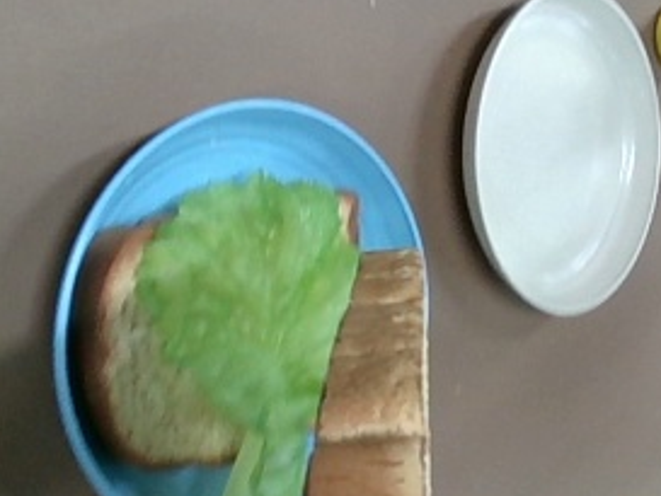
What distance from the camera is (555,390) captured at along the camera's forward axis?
24.45 inches

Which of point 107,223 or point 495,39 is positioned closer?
point 107,223

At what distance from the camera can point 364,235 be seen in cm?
48.0

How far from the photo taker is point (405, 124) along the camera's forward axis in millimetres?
507

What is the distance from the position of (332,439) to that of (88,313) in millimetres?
240

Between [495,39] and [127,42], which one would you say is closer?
[127,42]

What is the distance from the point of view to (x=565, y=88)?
593 millimetres

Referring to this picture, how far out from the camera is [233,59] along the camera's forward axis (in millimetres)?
432

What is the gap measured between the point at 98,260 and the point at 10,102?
66 mm

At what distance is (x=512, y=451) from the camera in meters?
0.590

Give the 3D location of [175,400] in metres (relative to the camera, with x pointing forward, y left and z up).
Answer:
(0.389, 0.062, -0.063)

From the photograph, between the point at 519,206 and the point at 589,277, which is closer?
the point at 519,206

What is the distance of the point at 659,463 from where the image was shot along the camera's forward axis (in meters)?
0.730

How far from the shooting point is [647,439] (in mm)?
711

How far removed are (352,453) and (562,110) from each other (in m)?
0.490

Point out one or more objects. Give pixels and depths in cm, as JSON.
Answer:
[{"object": "lettuce", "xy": [245, 330], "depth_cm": 39.5}]

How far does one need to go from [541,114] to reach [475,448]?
210 millimetres

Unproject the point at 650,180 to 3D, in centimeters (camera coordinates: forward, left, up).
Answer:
(63.9, -22.3, 4.7)
